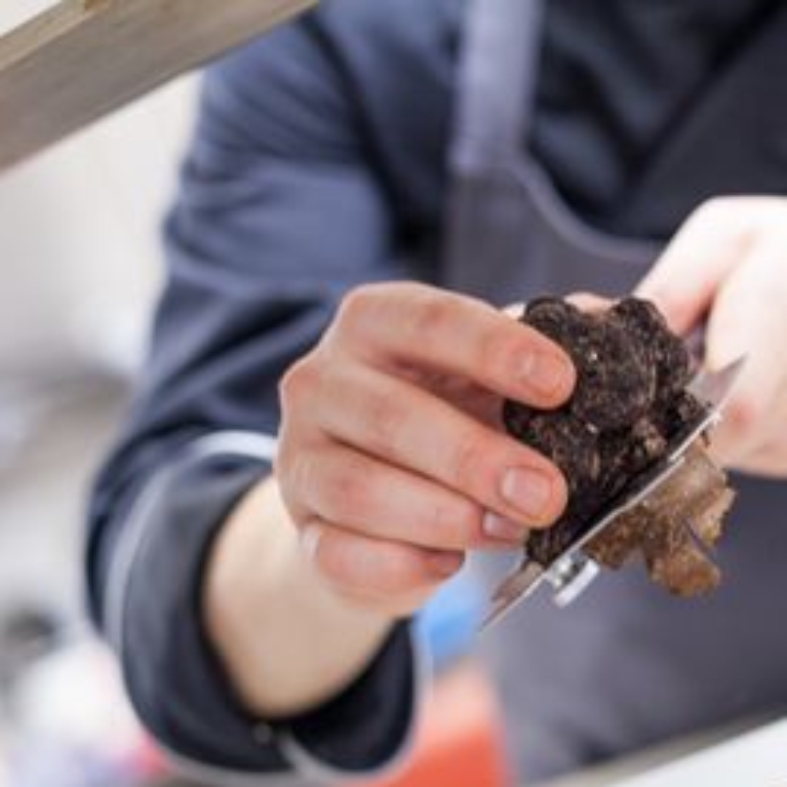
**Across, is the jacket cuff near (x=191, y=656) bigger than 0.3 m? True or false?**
False

